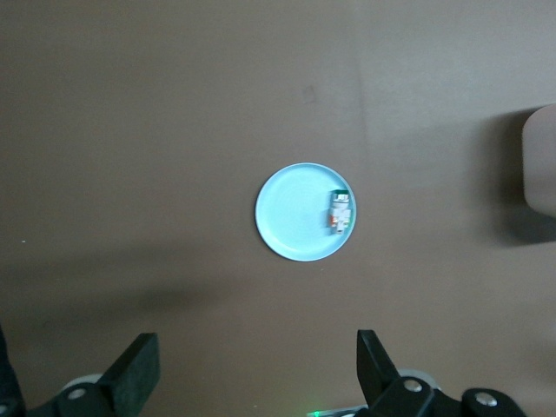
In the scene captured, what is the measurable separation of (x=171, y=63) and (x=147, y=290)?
39.6cm

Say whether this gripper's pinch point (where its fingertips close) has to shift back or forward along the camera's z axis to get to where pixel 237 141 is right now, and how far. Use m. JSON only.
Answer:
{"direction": "forward", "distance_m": 0.410}

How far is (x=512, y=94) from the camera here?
1.844 ft

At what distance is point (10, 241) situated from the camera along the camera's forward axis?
58.9 centimetres

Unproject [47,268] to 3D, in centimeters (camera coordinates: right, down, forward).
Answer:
(-42.0, 10.1, 59.9)

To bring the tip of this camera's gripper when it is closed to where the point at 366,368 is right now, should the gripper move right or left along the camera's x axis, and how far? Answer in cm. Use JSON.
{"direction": "right", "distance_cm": 4.4}

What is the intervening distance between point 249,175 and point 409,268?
0.33 metres

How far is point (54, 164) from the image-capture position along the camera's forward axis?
571 millimetres

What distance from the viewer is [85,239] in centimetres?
59.2

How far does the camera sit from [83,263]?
1.967 ft

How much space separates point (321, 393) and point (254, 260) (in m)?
0.30

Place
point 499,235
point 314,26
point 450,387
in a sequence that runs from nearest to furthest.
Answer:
point 314,26 → point 499,235 → point 450,387

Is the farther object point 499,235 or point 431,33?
point 499,235

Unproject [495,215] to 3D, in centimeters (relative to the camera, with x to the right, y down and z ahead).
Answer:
(38.4, 0.7, 59.7)

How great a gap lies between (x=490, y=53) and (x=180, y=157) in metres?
0.55

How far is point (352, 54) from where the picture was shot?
1.809 feet

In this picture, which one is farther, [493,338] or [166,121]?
[493,338]

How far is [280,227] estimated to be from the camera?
0.60 m

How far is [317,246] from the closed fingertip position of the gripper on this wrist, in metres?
0.44

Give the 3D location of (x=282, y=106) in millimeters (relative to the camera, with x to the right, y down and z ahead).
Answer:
(3, -178, 566)

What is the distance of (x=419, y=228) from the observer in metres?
0.60

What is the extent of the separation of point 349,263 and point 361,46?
0.37 m

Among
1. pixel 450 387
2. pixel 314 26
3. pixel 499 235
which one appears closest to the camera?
pixel 314 26

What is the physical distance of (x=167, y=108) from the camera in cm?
56.1

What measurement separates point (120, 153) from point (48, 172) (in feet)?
0.43

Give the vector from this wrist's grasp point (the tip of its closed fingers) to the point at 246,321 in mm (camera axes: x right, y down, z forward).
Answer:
(-54, 143, 463)

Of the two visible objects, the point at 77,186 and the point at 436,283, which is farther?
the point at 436,283
